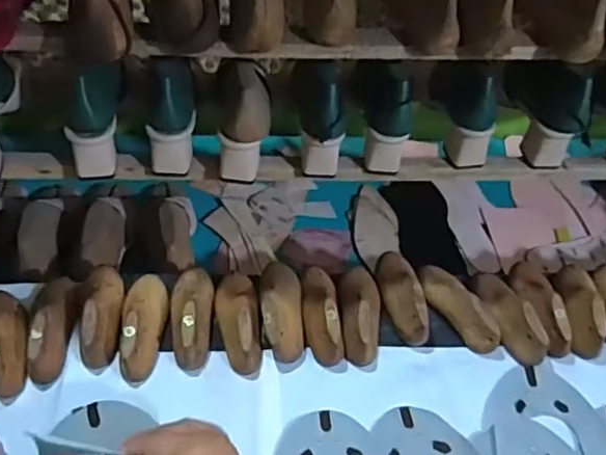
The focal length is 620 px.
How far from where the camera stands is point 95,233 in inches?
34.32

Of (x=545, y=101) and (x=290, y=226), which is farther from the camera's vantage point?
(x=290, y=226)

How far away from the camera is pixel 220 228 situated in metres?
1.05

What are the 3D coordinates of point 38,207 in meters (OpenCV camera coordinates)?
(-0.385, -0.030, 0.903)

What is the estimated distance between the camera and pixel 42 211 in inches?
35.67

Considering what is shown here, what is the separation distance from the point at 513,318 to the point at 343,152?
12.05 inches

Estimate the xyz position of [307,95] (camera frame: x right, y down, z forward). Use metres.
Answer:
(0.006, -0.170, 0.794)

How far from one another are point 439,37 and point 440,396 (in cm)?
40.4

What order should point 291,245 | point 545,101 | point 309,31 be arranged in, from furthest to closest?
point 291,245, point 545,101, point 309,31

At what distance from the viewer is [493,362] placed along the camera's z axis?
2.488 ft

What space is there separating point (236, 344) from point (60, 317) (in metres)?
0.21

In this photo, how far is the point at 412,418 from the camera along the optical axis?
2.310ft

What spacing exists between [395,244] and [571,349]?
1.149ft

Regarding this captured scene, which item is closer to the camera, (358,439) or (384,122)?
(358,439)

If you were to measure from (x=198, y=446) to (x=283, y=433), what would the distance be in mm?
192

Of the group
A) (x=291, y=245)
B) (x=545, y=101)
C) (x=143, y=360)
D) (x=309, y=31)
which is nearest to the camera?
(x=309, y=31)

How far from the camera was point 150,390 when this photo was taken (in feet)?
2.33

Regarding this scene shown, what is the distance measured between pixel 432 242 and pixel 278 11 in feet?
1.79

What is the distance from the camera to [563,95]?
791 millimetres

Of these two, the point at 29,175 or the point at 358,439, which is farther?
the point at 29,175

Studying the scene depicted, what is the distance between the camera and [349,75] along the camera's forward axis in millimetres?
850

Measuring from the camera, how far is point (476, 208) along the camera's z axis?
1115mm

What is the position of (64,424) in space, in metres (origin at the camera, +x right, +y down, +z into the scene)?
(-0.256, 0.212, 0.668)
